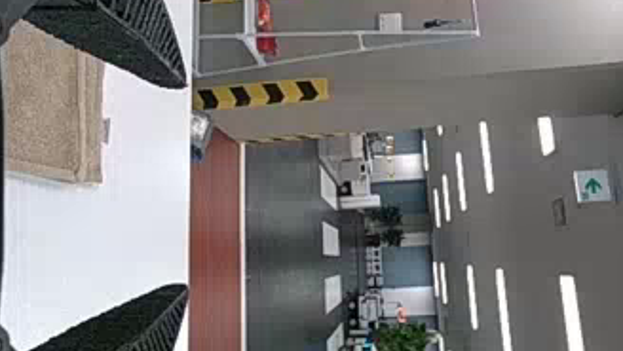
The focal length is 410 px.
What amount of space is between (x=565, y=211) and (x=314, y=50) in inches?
111.66

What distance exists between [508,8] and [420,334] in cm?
819.5

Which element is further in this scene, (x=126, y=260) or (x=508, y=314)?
(x=508, y=314)

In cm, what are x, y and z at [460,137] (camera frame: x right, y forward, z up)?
(305.1, 819.3, 77.4)

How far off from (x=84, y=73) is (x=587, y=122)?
3.589m

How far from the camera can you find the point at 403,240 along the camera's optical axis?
11895mm

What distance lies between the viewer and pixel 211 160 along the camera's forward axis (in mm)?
2724

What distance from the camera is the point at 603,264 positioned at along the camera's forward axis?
9.625 ft

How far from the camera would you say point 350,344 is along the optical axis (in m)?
8.650

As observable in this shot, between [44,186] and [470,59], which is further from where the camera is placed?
[470,59]

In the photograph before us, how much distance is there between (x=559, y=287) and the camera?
3.813 m

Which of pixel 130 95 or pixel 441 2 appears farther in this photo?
pixel 441 2

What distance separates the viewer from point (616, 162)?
8.802ft

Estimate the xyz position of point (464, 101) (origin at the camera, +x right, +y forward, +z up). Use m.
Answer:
(0.920, 2.410, 0.444)

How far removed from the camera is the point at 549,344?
4142mm

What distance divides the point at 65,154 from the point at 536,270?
16.339 feet

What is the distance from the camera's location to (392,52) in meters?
2.199
